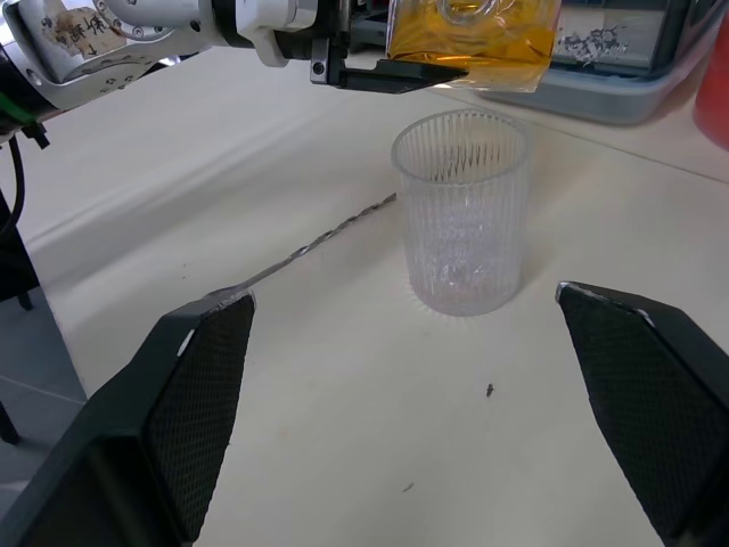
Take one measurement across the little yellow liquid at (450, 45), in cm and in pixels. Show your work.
True span ≈ 8.5 cm
Endpoints: (388, 45), (551, 45)
Span in the image = 551 - 388 = 163 px
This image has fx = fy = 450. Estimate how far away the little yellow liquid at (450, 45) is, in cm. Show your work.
Distance = focal length * true span / span in the image = 450 * 8.5 / 163 = 23.5 cm
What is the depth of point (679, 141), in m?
0.33
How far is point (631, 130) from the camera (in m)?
0.35
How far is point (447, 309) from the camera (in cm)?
25.7
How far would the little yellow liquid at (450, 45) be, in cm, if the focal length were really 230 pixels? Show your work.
Distance = focal length * true span / span in the image = 230 * 8.5 / 163 = 12.0 cm
